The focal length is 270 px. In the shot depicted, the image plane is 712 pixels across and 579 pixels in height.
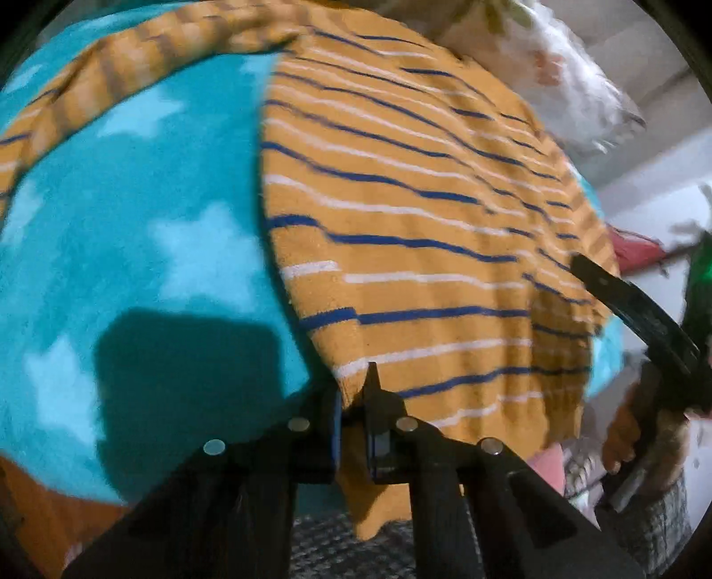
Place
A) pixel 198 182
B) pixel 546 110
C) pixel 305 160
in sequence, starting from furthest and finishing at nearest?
1. pixel 546 110
2. pixel 305 160
3. pixel 198 182

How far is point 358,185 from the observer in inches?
5.76

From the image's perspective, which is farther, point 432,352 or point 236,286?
point 432,352

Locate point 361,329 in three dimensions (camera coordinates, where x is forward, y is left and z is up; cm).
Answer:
(12.8, -0.4, -1.5)

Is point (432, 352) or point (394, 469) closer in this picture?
point (394, 469)

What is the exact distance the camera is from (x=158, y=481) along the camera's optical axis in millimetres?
79

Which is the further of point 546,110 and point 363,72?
point 546,110

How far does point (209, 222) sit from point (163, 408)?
0.09m

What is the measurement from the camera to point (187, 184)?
108 millimetres

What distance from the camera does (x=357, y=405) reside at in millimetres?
107

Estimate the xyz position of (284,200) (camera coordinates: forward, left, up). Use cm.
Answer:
(12.1, 3.3, 4.6)

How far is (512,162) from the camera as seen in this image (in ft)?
0.73

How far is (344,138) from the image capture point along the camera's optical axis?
5.90 inches

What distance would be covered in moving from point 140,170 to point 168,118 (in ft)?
0.13

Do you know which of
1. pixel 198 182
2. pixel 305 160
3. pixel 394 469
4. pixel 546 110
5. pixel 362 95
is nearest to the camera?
pixel 394 469

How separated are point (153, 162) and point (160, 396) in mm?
114

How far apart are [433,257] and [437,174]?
0.223 feet

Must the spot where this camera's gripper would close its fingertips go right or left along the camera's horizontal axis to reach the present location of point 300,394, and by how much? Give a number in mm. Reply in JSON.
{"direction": "left", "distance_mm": 24}

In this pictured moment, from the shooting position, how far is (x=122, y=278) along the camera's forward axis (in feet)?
0.29

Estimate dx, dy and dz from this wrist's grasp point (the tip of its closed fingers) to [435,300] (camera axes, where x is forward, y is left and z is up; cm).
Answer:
(1.5, -4.6, 3.3)

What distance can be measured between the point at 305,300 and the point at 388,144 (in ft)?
0.41

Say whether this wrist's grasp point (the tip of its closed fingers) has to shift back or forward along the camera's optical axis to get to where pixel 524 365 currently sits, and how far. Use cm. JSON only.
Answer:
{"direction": "forward", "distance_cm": 3.6}

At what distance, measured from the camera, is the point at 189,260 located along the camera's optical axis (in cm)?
10.5

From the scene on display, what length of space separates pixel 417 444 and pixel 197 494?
61 mm

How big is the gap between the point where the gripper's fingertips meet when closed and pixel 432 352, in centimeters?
4.3

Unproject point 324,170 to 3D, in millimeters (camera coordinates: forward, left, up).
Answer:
(138, 16, 70)

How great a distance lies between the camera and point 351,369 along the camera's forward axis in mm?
111
